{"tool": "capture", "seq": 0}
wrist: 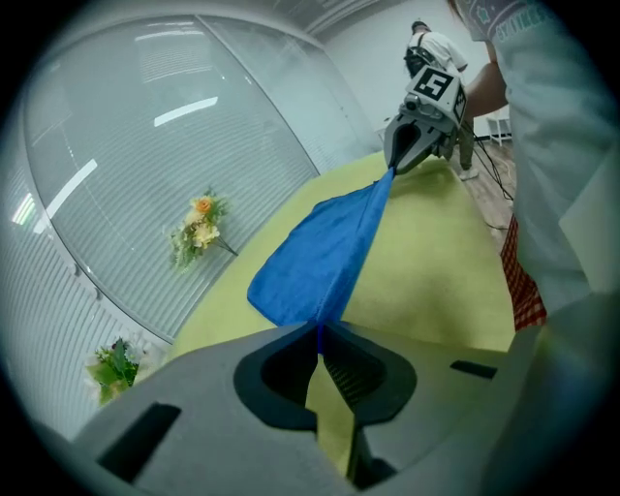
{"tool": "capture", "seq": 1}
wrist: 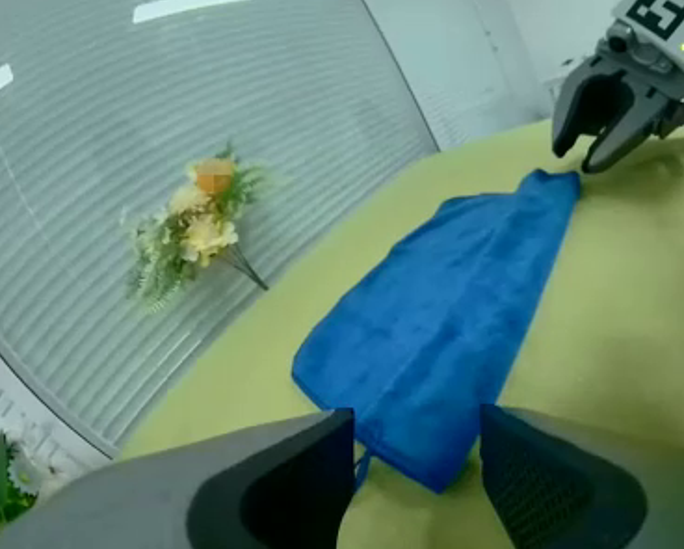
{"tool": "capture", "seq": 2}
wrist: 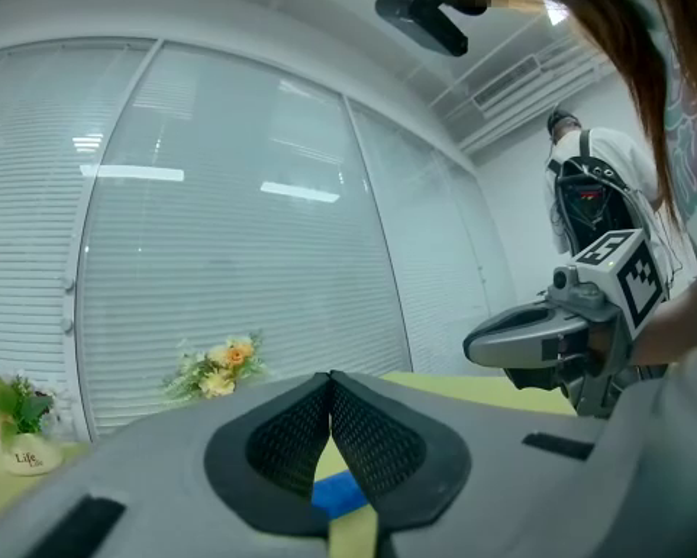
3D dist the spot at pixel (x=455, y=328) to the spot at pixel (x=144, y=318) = 1359mm
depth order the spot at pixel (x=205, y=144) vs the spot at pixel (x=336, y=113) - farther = the spot at pixel (x=336, y=113)
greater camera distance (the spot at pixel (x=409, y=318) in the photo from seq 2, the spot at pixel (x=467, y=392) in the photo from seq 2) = the spot at pixel (x=409, y=318) in the photo from seq 2
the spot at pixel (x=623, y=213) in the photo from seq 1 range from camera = 148mm
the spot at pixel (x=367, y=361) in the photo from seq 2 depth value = 775mm
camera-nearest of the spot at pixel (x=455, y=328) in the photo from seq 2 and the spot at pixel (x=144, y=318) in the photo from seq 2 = the spot at pixel (x=144, y=318) in the photo from seq 2
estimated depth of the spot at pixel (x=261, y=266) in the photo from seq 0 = 317mm
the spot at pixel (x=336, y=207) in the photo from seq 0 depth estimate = 312mm
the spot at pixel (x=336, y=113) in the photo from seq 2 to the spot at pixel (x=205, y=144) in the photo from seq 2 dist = 800mm
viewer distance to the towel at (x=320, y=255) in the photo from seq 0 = 227mm
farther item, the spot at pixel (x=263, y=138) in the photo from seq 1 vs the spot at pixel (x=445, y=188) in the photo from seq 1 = the spot at pixel (x=263, y=138) in the photo from seq 1
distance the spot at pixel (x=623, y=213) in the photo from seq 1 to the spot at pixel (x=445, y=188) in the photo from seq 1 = 290mm
